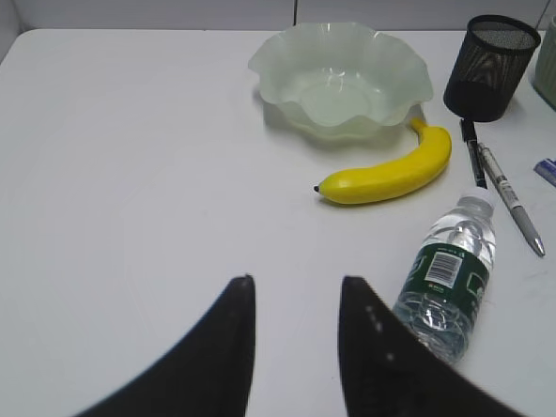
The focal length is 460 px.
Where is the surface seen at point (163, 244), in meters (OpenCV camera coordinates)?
(-0.104, 0.033, 0.428)

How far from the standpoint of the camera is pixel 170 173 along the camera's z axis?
1.598ft

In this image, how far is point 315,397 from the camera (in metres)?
0.34

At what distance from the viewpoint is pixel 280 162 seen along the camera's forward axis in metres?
0.51

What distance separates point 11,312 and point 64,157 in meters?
0.18

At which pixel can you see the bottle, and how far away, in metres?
(448, 273), 0.354 metres

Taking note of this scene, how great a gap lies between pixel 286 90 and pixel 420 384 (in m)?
0.55

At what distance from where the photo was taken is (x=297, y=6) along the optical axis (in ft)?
2.21

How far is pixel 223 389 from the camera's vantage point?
76 millimetres

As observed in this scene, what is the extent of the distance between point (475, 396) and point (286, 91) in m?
0.55

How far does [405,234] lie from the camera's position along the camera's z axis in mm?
447

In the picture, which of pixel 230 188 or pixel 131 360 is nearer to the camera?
pixel 131 360

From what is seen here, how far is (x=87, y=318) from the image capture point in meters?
0.38

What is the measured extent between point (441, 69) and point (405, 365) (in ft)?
2.10

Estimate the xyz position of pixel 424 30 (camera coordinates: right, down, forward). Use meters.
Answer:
(0.230, -0.281, 0.716)

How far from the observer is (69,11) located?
653 mm

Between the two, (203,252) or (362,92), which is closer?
(203,252)

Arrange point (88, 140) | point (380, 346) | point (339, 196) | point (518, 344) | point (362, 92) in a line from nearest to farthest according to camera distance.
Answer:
1. point (380, 346)
2. point (518, 344)
3. point (339, 196)
4. point (88, 140)
5. point (362, 92)
